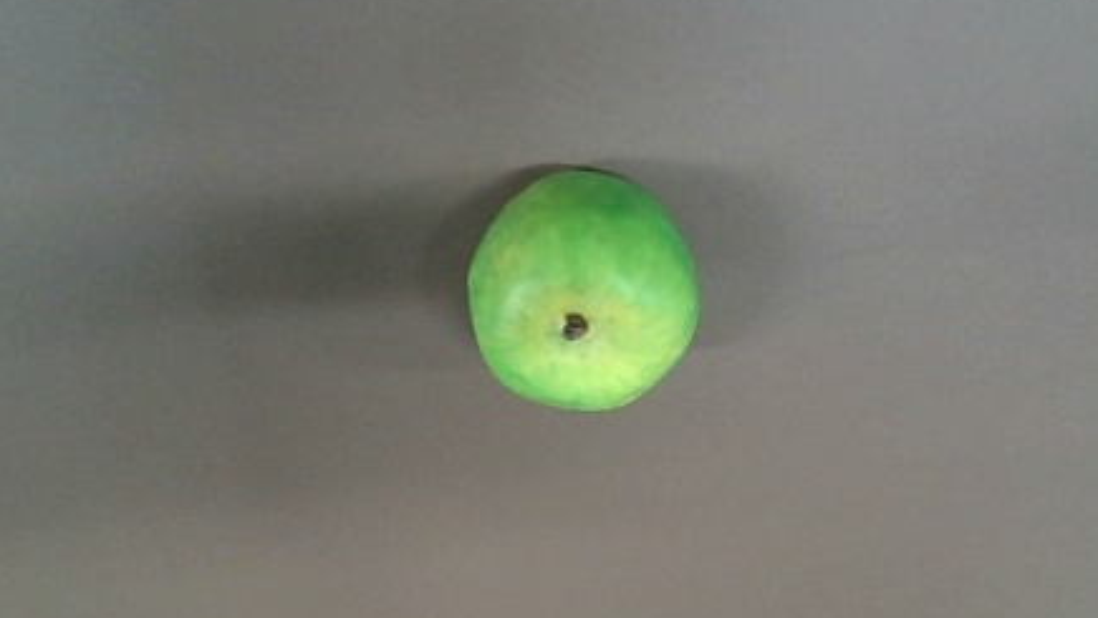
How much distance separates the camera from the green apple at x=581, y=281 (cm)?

31 centimeters

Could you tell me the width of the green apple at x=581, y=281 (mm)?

80 millimeters

